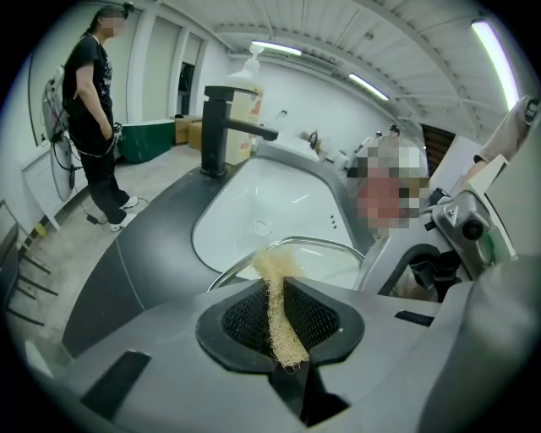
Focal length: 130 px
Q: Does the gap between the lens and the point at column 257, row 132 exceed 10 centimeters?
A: Yes.
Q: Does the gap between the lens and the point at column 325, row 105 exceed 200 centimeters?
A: Yes.
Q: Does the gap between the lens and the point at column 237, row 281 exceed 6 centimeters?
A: Yes.
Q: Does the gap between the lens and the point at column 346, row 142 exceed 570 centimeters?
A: No.
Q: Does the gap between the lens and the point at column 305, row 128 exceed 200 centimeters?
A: Yes.
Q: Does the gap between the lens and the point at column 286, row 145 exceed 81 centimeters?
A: Yes.
